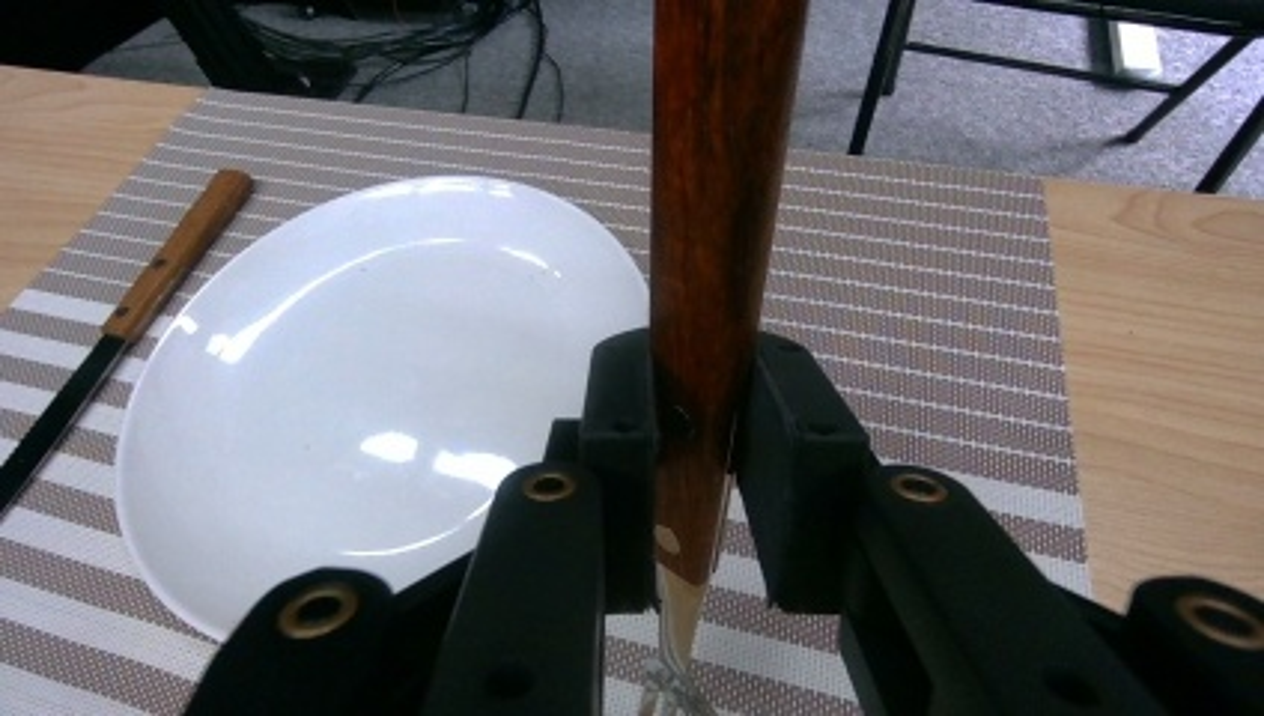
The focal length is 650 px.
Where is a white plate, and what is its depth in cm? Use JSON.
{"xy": [365, 371], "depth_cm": 25.9}
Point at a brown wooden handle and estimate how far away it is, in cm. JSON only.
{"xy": [725, 40], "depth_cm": 6.5}
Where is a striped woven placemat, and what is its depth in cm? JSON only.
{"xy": [910, 281], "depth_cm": 26.6}
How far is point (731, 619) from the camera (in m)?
0.20
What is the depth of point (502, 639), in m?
0.05
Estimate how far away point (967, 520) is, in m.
0.07
